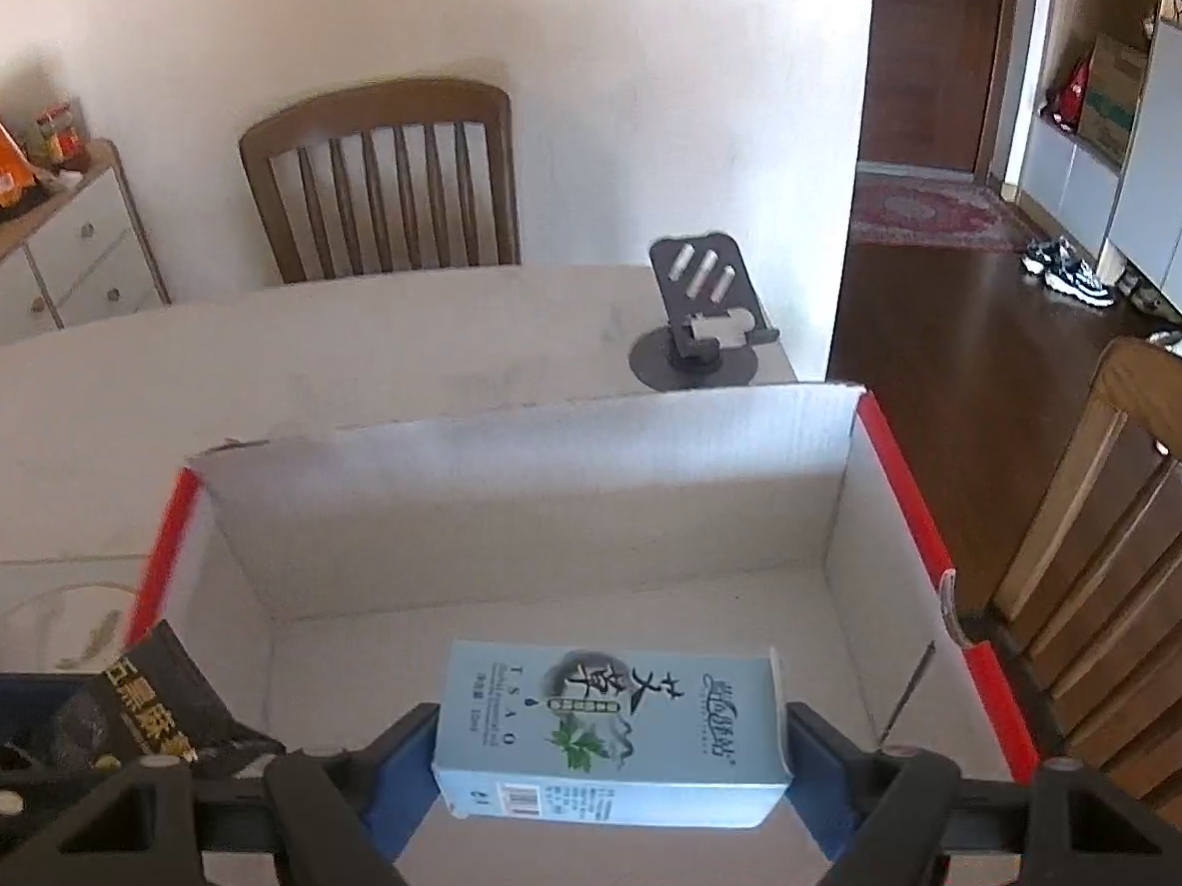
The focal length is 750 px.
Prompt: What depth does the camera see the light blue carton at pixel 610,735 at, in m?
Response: It's about 0.114 m away.

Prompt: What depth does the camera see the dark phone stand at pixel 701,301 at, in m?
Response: It's about 0.392 m away.

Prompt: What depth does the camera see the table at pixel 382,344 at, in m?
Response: It's about 0.465 m away.

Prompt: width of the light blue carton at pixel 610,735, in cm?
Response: 2.9 cm, roughly.

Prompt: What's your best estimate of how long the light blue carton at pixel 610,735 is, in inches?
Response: Probably 2.2 in.

